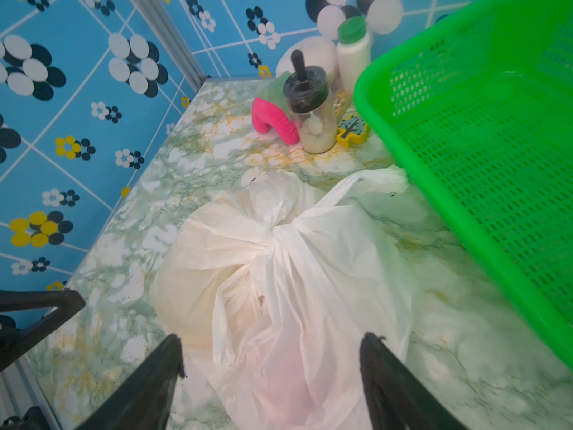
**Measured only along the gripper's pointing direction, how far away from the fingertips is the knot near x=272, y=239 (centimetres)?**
approximately 14.5 centimetres

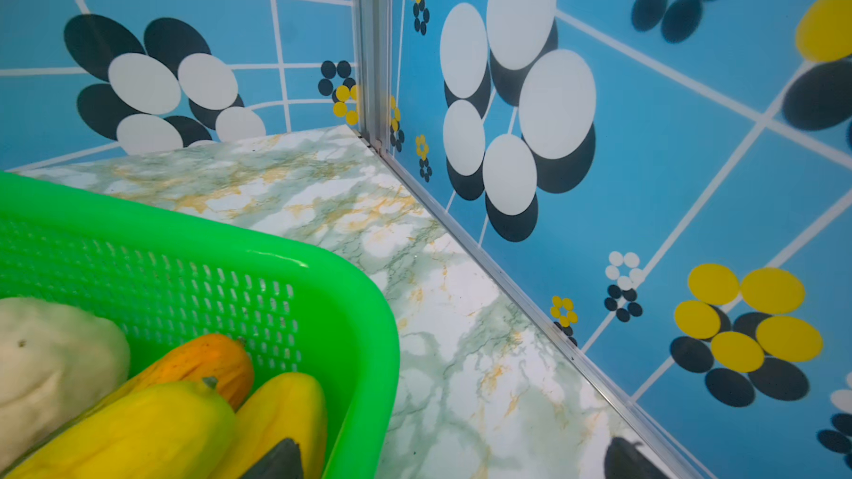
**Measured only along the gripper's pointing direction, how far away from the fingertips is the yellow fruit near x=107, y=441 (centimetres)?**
approximately 0.8 centimetres

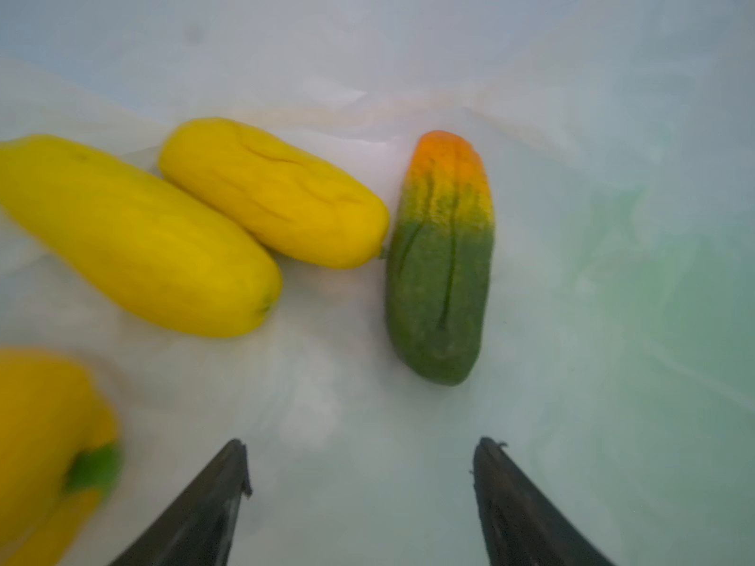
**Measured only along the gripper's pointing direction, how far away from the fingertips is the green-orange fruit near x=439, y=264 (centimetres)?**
approximately 8.0 centimetres

